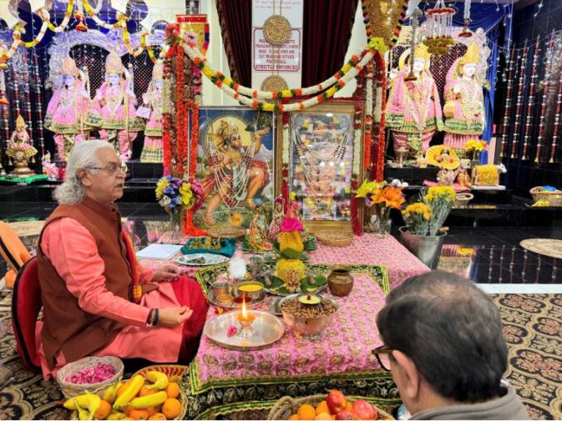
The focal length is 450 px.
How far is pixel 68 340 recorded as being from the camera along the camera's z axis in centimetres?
232

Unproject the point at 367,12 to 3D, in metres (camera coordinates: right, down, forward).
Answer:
(0.77, -1.76, 4.03)

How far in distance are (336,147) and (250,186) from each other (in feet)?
2.76

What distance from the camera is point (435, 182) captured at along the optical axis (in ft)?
26.8

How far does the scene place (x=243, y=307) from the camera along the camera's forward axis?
7.03 feet

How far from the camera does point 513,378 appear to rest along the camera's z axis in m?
2.85

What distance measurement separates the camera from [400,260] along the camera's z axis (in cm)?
334

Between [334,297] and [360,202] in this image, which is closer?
[334,297]

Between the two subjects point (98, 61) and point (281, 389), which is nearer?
point (281, 389)

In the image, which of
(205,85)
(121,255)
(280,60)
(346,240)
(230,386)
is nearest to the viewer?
(230,386)

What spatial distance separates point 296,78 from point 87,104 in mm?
7579

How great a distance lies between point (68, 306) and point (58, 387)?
0.62 metres

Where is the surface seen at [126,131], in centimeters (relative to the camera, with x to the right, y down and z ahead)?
(-356, -183, 1042)

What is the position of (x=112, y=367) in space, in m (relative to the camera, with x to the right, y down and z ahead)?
(-0.84, 0.78, 2.25)

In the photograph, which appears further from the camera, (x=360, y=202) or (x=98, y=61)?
(x=98, y=61)

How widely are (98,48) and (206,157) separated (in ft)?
27.4

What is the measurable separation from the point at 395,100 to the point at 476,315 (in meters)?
9.04

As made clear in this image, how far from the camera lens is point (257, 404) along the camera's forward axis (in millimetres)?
2037

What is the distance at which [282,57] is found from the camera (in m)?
4.59

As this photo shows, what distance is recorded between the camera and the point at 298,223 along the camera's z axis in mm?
2650

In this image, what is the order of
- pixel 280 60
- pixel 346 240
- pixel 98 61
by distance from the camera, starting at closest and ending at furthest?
pixel 346 240, pixel 280 60, pixel 98 61

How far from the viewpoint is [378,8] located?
397 centimetres

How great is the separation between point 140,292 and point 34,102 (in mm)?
9888
